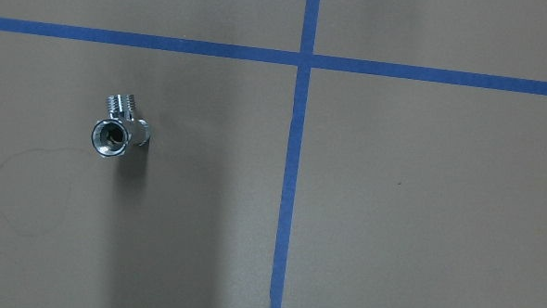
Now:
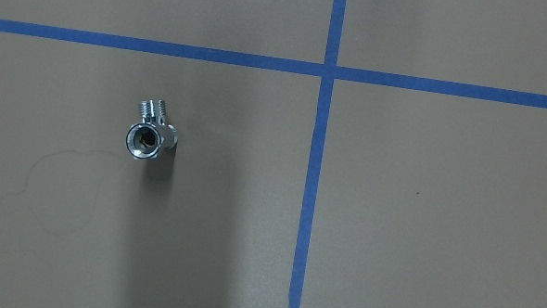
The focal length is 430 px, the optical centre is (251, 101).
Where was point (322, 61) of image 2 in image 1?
[298, 50]
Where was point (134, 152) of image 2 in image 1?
[101, 149]
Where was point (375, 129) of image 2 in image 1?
[355, 118]
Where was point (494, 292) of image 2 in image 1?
[480, 283]
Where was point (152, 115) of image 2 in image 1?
[120, 110]
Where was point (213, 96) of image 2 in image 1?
[186, 88]
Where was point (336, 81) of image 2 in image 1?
[312, 70]
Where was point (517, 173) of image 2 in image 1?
[502, 161]
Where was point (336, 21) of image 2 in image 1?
[311, 7]
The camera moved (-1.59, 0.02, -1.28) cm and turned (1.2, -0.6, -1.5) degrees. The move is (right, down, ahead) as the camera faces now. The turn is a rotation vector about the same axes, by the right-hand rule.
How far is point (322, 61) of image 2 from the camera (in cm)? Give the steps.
In image 1: (298, 50)
Lens distortion: small
Corrected for the turn = (298, 50) rotated by (-1.2, 0.6, 1.5) degrees = (304, 60)
Shift in x = 304 - 322 = -18 px
Pixels from centre = 304 - 251 = 53 px
Depth = (focal length · move right - pixels from centre · move ahead) / shift = (430 · (-1.59) - 53 · (-1.28)) / (-18) = (-683.7 - (-67.84)) / (-18) = -615.86 / (-18) = 34.2 cm
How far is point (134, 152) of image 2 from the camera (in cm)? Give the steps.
In image 1: (101, 149)
Lens distortion: small
Corrected for the turn = (101, 149) rotated by (-1.2, 0.6, 1.5) degrees = (104, 154)
Shift in x = 104 - 134 = -30 px
Pixels from centre = 104 - 251 = -147 px
Depth = (focal length · move right - pixels from centre · move ahead) / shift = (430 · (-1.59) - (-147) · (-1.28)) / (-30) = (-683.7 - 188.16) / (-30) = -871.86 / (-30) = 29.1 cm
